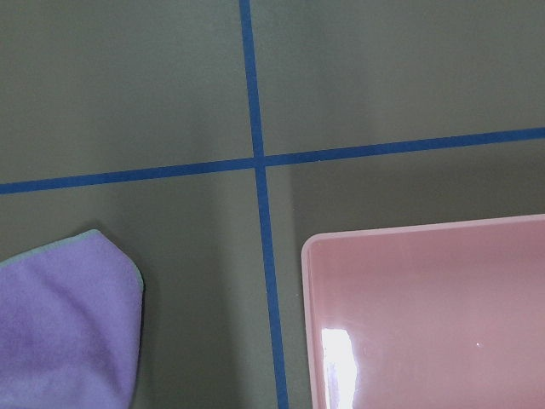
Query: Measure the straight-line distance from pixel (145, 377) to pixel (18, 123). Measure in inches. Just the number.
Result: 10.9
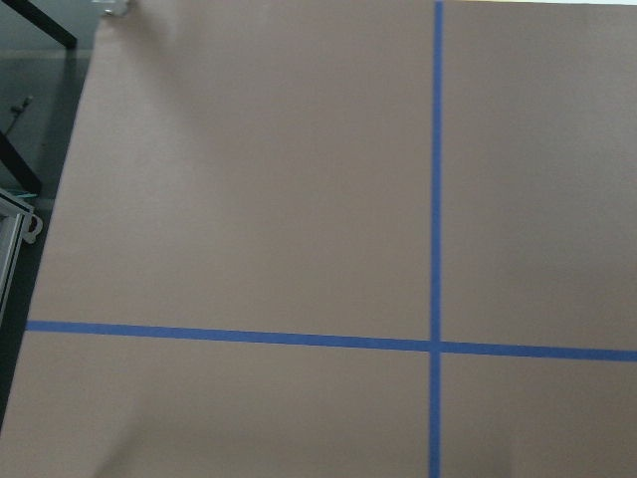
Query: Measure the straight-line distance from pixel (140, 145) to pixel (449, 120). Measure in inches. Just the number.
Result: 13.1
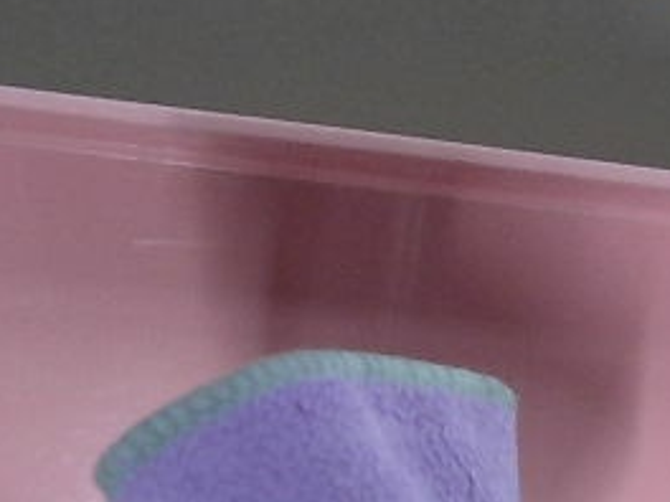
Query: Measure the straight-line distance from pixel (524, 82) to pixel (79, 280). Measure in inches. Just the number.
Result: 5.9
